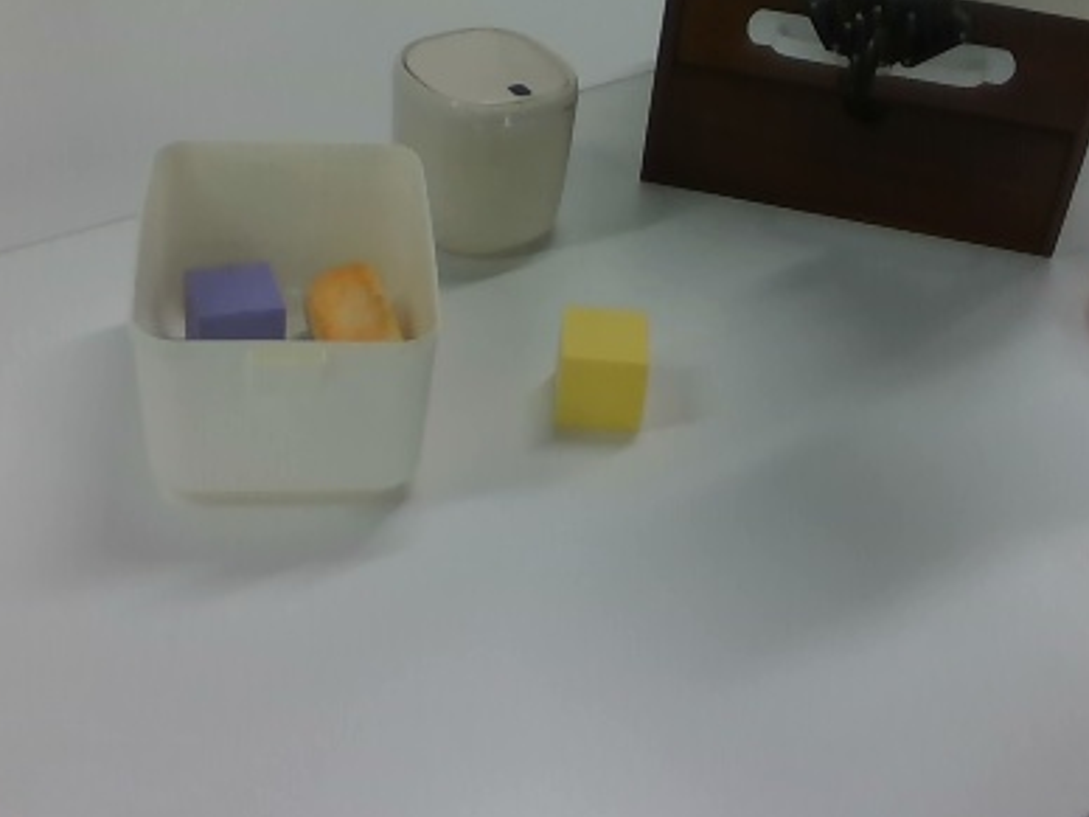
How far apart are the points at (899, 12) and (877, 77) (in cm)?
7.6
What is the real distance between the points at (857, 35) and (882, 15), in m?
0.029
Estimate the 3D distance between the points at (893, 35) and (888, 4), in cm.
2.7
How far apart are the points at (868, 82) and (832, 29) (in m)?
0.065
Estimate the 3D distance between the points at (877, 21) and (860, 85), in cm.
8.0
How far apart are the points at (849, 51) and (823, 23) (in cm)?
3.5
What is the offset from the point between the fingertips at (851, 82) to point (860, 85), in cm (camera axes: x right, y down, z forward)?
0.4, 0.3, -1.1
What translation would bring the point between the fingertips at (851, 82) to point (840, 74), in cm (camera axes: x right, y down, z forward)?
-1.1, -0.5, -1.5
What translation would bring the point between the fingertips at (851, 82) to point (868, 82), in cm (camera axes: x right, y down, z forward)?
0.9, 0.2, -1.8
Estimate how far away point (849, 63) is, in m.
1.288
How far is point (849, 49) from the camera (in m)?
1.268
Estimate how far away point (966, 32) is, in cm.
123.7
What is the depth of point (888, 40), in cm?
125.1
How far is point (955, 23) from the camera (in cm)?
124.2
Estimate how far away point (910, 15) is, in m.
1.221
